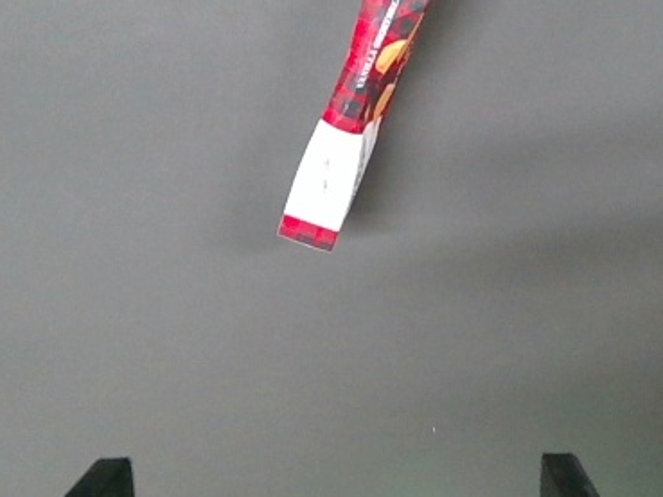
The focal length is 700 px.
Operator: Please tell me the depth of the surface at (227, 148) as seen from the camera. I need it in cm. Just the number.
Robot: 59.0
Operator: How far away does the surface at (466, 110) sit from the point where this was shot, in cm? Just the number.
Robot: 55.5
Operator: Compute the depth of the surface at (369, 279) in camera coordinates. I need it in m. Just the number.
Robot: 0.620
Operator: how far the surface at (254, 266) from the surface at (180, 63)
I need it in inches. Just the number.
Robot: 7.2
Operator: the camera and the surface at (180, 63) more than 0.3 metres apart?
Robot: yep
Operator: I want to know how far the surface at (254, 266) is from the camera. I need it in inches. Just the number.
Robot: 24.7
